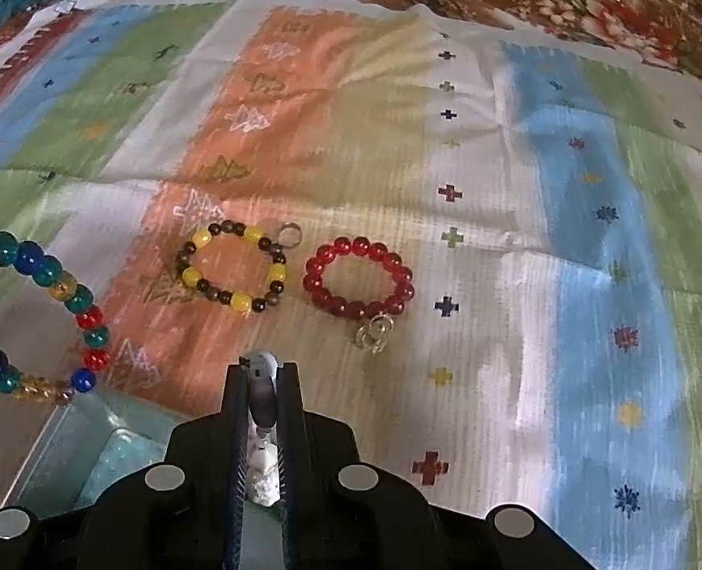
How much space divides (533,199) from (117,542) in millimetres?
406

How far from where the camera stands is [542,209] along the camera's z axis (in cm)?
39.6

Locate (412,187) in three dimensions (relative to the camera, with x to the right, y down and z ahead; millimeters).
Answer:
(51, -78, 398)

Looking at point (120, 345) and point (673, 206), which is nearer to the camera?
point (120, 345)

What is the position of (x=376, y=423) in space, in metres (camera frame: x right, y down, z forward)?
(0.016, 0.080, 0.283)

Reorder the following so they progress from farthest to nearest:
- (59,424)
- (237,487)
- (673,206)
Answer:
(673,206) > (59,424) > (237,487)

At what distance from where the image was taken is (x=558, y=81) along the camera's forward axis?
53.7 centimetres

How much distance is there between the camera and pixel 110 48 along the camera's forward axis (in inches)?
20.79

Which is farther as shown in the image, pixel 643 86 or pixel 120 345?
pixel 643 86

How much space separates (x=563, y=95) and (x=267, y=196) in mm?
379

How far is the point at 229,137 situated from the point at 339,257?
16.8 cm

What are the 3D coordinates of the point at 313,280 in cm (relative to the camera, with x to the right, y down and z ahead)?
(-2.5, -0.3, 34.0)

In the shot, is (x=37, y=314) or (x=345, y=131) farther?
(x=345, y=131)

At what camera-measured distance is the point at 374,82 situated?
49.4 cm

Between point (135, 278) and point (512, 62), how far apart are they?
0.499 m

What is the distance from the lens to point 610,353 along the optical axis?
0.318m

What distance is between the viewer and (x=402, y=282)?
34.1 cm

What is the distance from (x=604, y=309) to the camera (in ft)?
1.112

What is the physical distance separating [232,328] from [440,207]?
7.32 inches

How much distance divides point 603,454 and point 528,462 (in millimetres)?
59

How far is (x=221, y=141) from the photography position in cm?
42.4

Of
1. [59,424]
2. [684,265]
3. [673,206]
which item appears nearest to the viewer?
[59,424]

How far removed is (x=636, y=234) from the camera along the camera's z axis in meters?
0.385
